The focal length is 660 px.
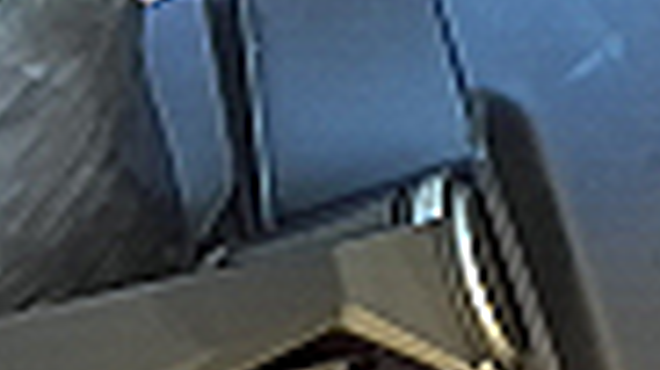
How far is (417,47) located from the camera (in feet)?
1.551

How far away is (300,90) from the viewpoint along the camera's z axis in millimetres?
531

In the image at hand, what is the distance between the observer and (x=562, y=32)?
39.8 centimetres

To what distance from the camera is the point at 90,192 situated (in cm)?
29.6

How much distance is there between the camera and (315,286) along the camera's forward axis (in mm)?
247

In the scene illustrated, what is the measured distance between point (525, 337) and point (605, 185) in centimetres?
10.1

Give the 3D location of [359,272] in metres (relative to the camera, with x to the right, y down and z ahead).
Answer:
(0.013, 0.036, 0.272)

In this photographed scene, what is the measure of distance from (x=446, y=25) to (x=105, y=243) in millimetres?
265

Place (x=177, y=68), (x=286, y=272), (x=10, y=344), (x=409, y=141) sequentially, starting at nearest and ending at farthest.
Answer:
(x=10, y=344) < (x=286, y=272) < (x=409, y=141) < (x=177, y=68)

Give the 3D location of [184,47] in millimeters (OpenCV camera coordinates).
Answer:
(-120, -117, 573)

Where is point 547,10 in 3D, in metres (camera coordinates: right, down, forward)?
(0.141, -0.114, 0.406)

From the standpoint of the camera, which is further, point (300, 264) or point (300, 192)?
point (300, 192)

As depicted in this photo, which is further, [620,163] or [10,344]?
[620,163]

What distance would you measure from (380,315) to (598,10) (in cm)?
24.8

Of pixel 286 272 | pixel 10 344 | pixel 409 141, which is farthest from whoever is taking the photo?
pixel 409 141

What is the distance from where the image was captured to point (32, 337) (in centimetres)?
15.3

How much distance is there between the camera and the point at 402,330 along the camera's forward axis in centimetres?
28.4

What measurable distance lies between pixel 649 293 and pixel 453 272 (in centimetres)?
11.7

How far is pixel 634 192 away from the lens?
35.9 cm

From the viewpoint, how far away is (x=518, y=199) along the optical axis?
384 mm

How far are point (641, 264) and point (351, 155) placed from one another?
22.1 cm

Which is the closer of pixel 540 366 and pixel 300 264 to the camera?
pixel 300 264

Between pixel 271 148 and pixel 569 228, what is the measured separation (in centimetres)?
25.2
